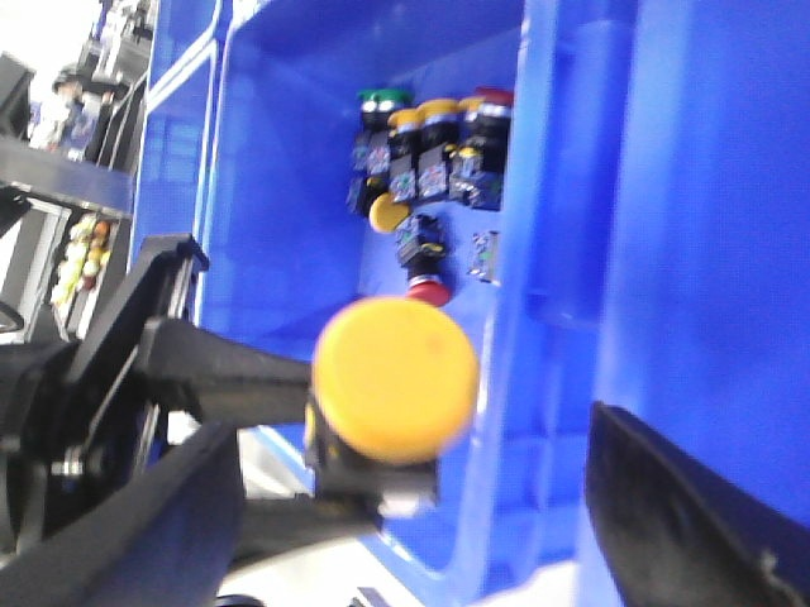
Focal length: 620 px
### Relative to the gripper, where exactly is the yellow cap @ (395,366): left/right, above/below, ahead/behind? Roughly is fine.
Left 0cm, then up 0cm, then forward 3cm.

